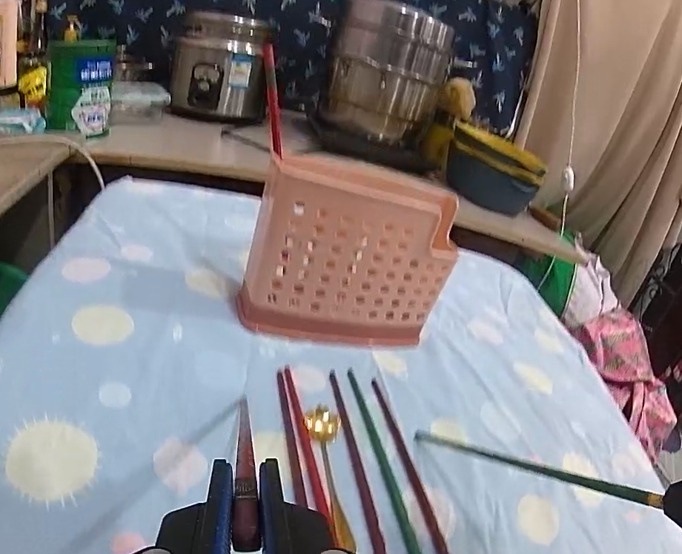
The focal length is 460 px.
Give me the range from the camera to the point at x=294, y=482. approximately 27.1 cm
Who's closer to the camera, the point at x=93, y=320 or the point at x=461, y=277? the point at x=93, y=320
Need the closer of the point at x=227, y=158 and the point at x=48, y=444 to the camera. the point at x=48, y=444
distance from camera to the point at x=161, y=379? approximately 30.7 cm
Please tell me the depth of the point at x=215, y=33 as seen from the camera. approximately 87.6 cm
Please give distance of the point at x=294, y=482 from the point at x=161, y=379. approximately 12.3 cm
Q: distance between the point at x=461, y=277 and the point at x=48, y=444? approximately 56.9 cm
